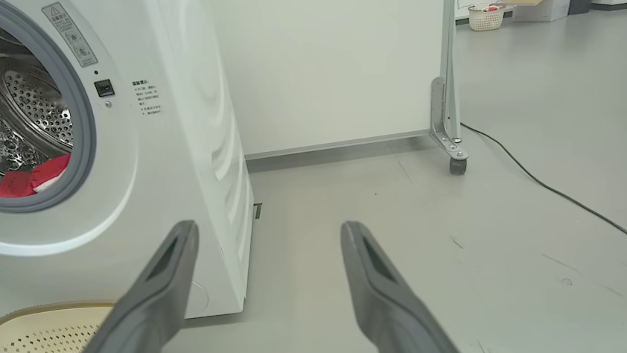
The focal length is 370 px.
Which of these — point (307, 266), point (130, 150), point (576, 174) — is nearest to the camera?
point (130, 150)

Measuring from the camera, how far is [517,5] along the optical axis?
2.278 m

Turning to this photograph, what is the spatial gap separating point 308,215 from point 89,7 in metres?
0.627

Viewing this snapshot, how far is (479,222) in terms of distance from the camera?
31.20 inches

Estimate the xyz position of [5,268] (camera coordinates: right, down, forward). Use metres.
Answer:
(-0.492, 0.147, 0.514)

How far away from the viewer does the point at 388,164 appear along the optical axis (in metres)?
1.064

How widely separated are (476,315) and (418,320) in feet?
1.928

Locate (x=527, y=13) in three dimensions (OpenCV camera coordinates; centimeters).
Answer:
(118.0, -90.6, 228.5)

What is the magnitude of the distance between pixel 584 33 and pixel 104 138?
87.05 inches

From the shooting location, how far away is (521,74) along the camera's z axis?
5.029 ft

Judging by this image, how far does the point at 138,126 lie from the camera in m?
0.435

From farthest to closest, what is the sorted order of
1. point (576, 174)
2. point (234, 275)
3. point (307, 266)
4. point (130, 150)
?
point (576, 174), point (307, 266), point (234, 275), point (130, 150)

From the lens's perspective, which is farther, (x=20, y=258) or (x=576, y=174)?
(x=576, y=174)

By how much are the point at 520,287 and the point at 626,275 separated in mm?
158

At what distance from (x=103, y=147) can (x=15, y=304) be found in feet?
1.184

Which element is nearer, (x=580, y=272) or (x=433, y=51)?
(x=580, y=272)

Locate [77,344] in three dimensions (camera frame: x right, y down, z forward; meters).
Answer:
(-0.380, 0.272, 0.532)

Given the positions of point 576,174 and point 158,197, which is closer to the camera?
point 158,197

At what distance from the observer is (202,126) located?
0.532 m

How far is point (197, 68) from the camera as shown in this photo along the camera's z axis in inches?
21.92

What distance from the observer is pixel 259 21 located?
0.913 metres

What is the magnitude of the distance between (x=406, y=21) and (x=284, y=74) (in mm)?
316

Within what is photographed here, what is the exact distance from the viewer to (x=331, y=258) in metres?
0.746
